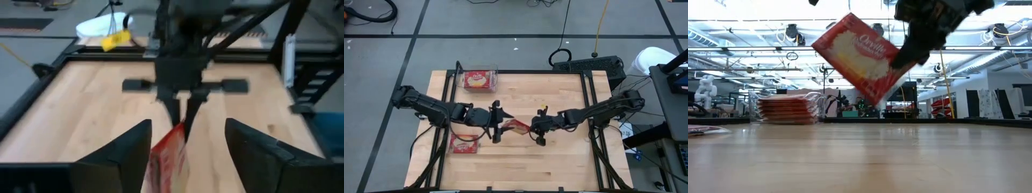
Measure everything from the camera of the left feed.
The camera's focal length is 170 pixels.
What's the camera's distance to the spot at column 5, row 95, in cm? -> 170.9 centimetres
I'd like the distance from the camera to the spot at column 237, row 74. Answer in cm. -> 54.9 centimetres
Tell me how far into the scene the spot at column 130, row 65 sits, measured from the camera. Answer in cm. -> 59.5 centimetres
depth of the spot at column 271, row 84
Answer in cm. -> 51.3 centimetres
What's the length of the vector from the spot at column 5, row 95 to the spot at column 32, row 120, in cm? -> 181.4 centimetres
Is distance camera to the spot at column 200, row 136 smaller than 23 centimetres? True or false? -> false
